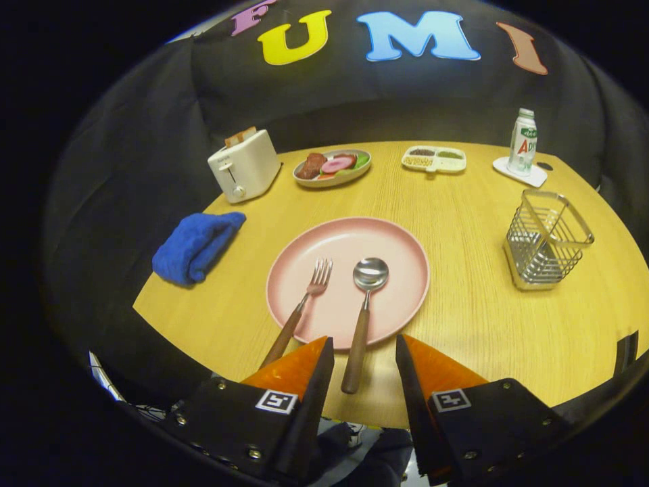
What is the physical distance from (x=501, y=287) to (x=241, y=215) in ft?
1.741

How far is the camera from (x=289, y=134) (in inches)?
25.04

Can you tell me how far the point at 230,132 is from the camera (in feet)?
2.003

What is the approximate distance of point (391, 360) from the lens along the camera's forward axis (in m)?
0.208

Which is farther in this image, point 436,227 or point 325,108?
point 325,108

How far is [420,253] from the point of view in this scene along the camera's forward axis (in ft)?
0.844

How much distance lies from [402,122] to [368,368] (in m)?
0.738

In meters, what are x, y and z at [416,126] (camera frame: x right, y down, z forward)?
(0.275, -0.443, 0.582)

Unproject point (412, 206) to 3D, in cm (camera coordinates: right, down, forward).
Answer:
(15.7, -7.9, 37.6)

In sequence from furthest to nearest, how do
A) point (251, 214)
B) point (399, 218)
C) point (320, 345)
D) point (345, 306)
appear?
point (251, 214) > point (399, 218) > point (345, 306) > point (320, 345)

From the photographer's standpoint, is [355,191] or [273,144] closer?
[355,191]

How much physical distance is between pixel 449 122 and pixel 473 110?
0.112 metres

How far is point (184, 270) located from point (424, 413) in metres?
0.426

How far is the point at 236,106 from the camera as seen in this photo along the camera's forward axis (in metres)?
0.535

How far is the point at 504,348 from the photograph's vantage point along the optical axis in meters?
0.167

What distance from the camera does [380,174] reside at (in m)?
0.483

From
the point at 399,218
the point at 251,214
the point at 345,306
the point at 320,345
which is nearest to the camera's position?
the point at 320,345

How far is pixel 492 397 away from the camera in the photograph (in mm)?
42

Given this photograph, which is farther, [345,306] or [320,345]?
[345,306]

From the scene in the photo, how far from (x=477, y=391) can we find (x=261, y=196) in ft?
2.004

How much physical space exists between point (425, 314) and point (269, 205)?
0.442 m

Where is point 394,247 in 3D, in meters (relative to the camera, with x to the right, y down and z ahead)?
(0.099, 0.006, 0.303)

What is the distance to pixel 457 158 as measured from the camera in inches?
17.11
